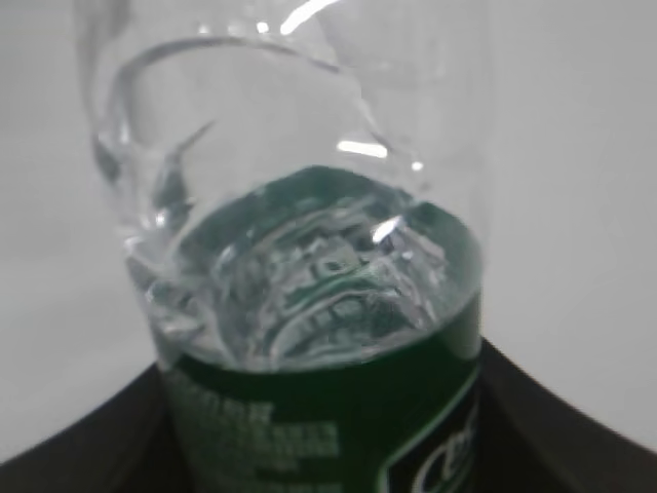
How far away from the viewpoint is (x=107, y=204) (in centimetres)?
29.9

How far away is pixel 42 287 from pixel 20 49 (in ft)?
0.477

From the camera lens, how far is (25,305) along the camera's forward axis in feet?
0.811

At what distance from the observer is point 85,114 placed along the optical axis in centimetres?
31.3

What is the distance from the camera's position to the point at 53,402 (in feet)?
0.786

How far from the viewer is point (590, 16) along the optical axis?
1.034 ft

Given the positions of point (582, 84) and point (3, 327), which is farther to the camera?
point (582, 84)

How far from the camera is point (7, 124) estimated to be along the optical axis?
27.6 centimetres

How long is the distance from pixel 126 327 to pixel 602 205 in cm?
30.5

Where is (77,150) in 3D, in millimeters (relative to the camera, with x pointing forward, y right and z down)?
(300, -150, -46)

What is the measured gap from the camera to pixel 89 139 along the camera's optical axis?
1.010 feet

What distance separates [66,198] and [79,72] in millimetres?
89

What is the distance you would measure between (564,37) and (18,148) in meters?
0.330

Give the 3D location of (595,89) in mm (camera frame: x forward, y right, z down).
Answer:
(320, 167, -87)

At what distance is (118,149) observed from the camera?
314 millimetres

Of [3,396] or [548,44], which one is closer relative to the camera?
[3,396]

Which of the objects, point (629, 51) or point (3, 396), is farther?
point (629, 51)

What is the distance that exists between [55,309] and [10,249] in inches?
1.45

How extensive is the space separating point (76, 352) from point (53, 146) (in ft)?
0.389

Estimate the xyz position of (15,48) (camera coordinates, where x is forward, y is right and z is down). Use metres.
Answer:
(0.296, -0.184, -0.104)

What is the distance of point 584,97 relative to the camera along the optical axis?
0.324 meters
